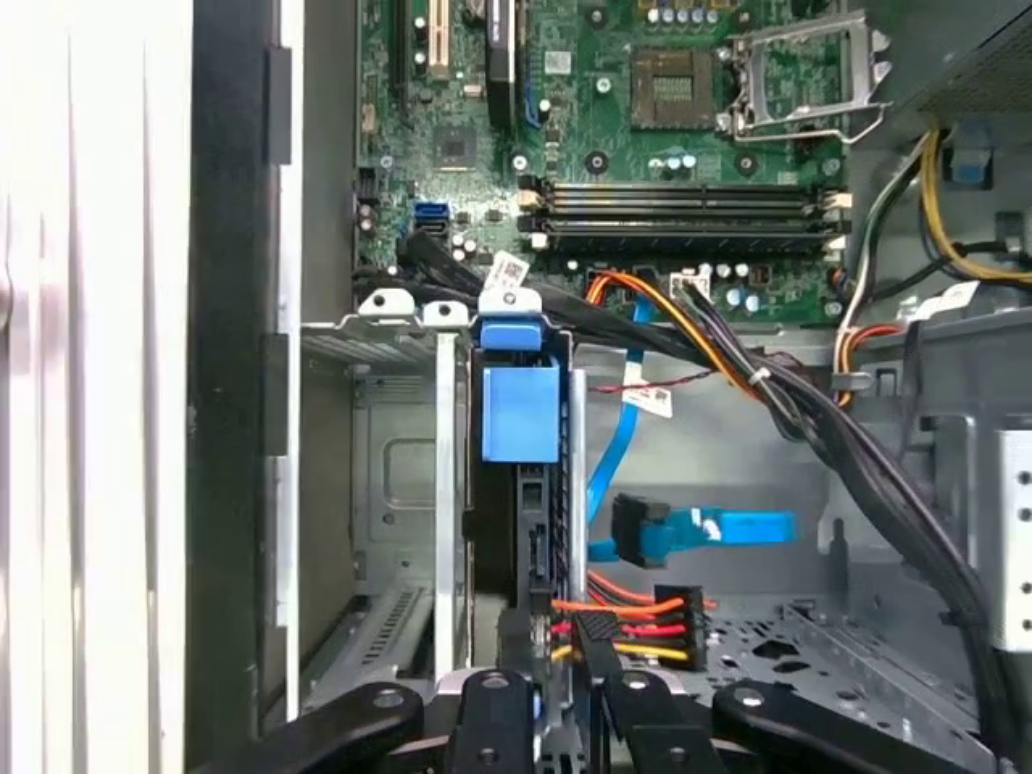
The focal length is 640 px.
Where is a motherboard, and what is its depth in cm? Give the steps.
Pixel: (553, 133)
Edge pixels: (359, 157), (843, 163)
Size in the image = sqrt((843 - 359)**2 + (163 - 157)**2) = 484 px
Real size ~ 24.4 cm
Depth = focal length * real size / size in the image = 640 * 24.4 / 484 = 32.3 cm
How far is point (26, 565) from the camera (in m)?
0.34
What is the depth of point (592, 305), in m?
0.25
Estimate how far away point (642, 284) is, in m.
0.28
